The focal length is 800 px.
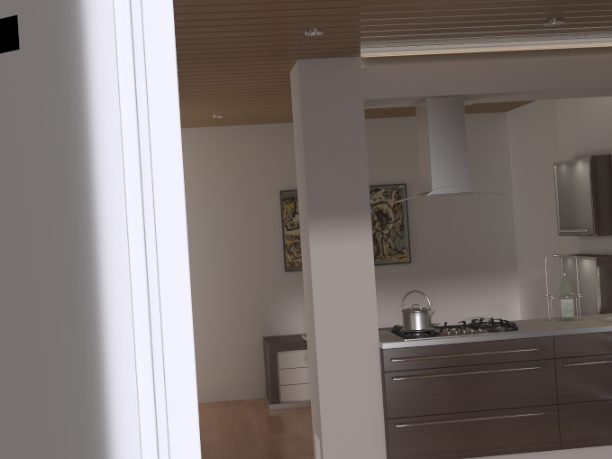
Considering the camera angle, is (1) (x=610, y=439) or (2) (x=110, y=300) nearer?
(2) (x=110, y=300)

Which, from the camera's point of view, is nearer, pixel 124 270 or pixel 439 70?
pixel 124 270

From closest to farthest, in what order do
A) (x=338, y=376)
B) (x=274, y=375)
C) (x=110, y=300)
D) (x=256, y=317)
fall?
1. (x=110, y=300)
2. (x=338, y=376)
3. (x=274, y=375)
4. (x=256, y=317)

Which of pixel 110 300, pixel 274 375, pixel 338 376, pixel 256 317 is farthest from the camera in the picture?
pixel 256 317

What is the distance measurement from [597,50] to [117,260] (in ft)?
15.1

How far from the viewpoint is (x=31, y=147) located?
1434 mm

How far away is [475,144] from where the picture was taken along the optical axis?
27.0 feet

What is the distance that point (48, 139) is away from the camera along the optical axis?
1439mm

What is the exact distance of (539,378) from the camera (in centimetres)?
512

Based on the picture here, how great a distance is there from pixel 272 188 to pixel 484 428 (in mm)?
3595

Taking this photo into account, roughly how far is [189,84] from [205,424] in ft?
9.96

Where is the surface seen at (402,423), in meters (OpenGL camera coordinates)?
(0.59, -1.20, -4.99)

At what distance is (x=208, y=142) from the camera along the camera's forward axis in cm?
783

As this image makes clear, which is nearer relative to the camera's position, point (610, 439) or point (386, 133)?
point (610, 439)

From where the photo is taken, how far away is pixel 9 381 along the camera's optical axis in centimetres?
143

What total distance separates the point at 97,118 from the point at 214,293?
6448 mm

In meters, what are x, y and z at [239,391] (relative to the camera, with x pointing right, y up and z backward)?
(-0.66, -1.60, -7.85)

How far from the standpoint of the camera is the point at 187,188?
7799 mm

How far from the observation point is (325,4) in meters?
3.80

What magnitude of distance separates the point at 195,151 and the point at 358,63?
3118 mm

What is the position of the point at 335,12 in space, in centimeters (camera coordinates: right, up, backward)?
(15, 107, -396)

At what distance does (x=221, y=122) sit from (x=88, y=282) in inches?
245

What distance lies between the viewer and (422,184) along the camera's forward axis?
17.7ft
